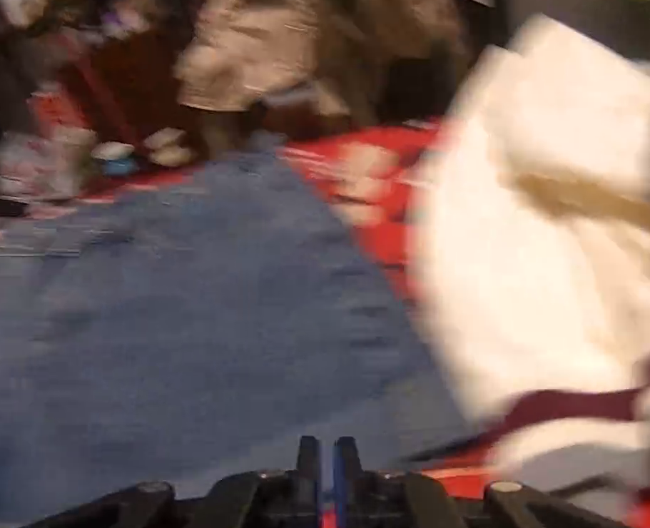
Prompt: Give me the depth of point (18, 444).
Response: 0.255 m

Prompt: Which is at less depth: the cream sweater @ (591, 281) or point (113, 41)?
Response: The cream sweater @ (591, 281)

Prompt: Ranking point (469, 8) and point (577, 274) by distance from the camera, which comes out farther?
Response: Point (469, 8)

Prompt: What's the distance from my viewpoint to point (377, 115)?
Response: 1.160 m

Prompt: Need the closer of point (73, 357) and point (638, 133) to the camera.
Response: Point (638, 133)

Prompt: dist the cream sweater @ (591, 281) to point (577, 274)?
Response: 0.007 m

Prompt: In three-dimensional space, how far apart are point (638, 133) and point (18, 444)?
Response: 0.354 m

